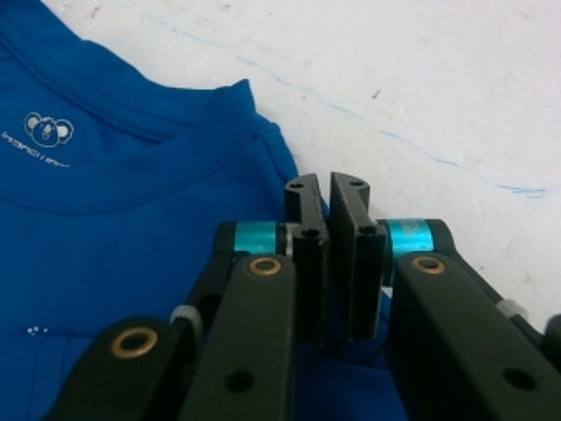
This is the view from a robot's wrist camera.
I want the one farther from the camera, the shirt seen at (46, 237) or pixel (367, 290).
the shirt seen at (46, 237)

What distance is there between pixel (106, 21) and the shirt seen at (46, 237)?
98 millimetres

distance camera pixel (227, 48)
149 millimetres

